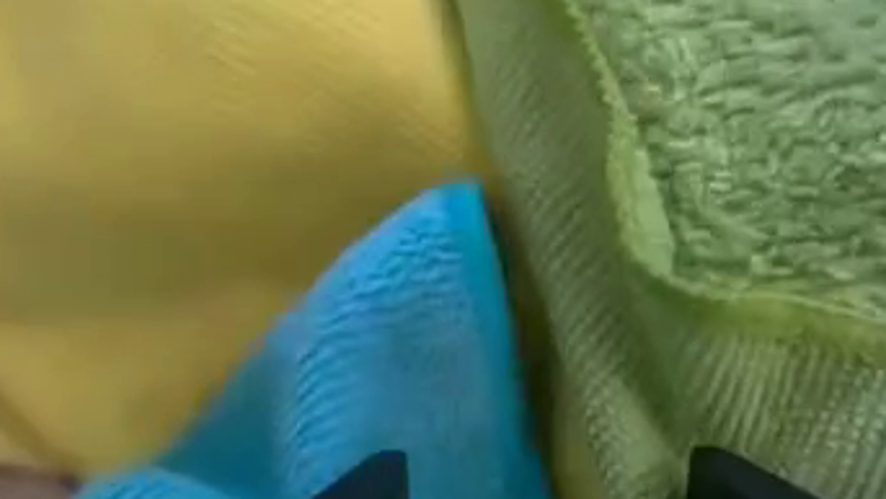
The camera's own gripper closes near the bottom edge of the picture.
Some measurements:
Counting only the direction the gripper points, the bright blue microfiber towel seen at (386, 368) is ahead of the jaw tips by 11 millimeters.
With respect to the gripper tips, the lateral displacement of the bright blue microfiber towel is 23 millimeters left.
